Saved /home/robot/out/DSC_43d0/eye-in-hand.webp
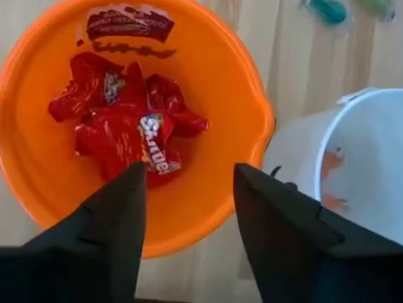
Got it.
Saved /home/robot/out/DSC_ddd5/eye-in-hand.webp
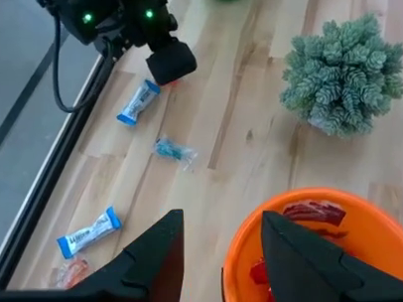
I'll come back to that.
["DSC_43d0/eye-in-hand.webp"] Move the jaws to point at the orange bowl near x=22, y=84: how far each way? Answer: 0.09 m to the left and 0.01 m up
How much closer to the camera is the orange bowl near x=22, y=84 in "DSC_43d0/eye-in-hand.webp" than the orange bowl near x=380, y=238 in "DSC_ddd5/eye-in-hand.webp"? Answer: 0.09 m
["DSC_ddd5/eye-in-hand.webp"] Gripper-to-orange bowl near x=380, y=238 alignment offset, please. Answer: 0.16 m to the right and 0.11 m down
